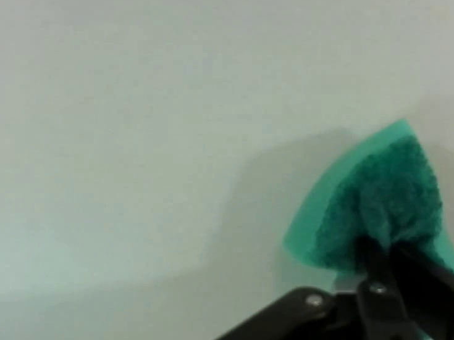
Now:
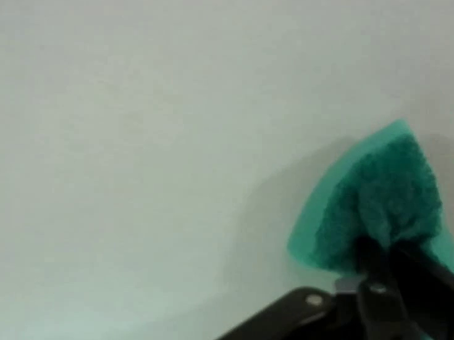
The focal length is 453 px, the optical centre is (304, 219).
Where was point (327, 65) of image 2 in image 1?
out of view
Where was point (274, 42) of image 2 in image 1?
out of view
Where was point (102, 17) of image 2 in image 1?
out of view
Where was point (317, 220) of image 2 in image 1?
moved
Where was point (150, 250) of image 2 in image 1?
out of view
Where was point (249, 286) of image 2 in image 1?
out of view
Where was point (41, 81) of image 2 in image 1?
out of view
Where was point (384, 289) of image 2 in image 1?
on the gripper
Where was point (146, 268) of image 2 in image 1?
out of view
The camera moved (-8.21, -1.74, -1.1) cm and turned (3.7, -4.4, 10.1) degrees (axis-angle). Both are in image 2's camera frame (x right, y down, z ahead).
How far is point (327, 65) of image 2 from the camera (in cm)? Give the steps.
Same point in image 1: out of view, so can't triangulate
Depth ≈ 16.6 cm
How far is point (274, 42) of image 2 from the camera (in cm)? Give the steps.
Same point in image 1: out of view, so can't triangulate
Depth ≈ 16.3 cm
